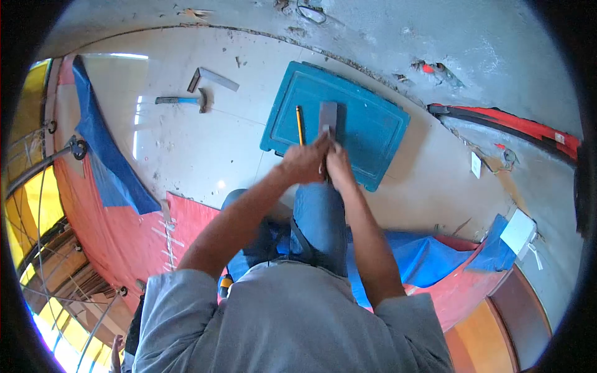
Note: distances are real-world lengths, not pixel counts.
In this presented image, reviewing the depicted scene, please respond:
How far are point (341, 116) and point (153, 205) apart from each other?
3.243 feet

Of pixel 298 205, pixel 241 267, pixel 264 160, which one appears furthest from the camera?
pixel 264 160

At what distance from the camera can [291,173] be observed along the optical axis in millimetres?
427

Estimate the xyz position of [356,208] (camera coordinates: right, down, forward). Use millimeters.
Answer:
(132, 43, 414)

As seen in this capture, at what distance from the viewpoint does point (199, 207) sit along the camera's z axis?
2.599ft

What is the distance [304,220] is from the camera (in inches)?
22.30

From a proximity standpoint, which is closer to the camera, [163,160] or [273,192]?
[273,192]

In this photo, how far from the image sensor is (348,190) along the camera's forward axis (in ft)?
1.403

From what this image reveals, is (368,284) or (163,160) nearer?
(368,284)

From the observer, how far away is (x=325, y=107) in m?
0.507

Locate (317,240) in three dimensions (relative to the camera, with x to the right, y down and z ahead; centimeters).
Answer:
(5.5, 14.4, 52.5)

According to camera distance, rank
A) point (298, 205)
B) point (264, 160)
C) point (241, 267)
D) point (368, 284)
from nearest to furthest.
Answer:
point (368, 284) → point (241, 267) → point (298, 205) → point (264, 160)

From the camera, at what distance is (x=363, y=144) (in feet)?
1.795

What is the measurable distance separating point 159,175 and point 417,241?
1.270 metres

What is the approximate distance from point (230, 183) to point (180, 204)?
311 mm

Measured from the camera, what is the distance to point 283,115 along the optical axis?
1.750 ft

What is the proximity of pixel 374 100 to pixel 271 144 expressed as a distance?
343mm

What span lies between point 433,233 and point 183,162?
1.205 m

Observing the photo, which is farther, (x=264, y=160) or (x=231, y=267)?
(x=264, y=160)

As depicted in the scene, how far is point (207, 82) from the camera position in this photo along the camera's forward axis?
0.575m

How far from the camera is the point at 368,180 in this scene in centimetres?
59.6

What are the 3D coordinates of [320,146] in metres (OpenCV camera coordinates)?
(0.057, -0.106, 0.467)

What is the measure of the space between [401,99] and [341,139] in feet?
0.961
